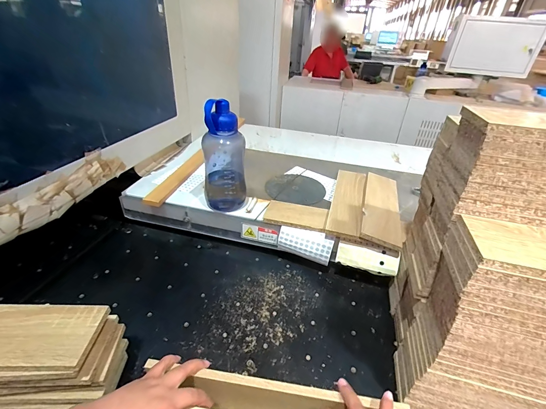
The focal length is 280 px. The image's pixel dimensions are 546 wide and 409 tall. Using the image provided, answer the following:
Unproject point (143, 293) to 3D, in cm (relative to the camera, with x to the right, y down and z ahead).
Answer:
(-29.6, 20.4, 64.2)

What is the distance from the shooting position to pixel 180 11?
2.910 feet

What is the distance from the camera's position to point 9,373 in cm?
35.6

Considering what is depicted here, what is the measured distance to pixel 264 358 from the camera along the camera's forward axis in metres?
0.522

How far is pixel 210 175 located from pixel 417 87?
216.3cm

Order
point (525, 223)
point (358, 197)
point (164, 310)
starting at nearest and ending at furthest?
1. point (525, 223)
2. point (164, 310)
3. point (358, 197)

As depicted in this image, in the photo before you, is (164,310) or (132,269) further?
(132,269)

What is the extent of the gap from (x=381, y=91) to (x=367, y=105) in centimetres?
21.0

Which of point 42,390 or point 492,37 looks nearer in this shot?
point 42,390

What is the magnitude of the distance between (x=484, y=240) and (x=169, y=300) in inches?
23.14

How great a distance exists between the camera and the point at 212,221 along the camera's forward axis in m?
0.751

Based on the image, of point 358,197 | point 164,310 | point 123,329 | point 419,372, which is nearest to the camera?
point 419,372

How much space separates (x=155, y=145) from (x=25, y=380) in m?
0.738

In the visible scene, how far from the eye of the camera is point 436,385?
0.420m

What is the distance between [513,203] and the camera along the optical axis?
365mm

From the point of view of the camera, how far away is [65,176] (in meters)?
0.635

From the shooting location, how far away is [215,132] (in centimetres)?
63.0

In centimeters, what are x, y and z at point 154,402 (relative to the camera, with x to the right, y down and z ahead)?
(-14.5, 24.2, 34.3)

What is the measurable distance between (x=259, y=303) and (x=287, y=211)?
236 millimetres

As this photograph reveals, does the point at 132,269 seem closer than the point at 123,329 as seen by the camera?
No

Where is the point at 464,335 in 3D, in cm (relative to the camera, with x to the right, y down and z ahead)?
(25.0, 17.0, 36.6)

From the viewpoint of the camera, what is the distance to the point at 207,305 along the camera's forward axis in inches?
24.18

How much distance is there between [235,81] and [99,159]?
2.935ft
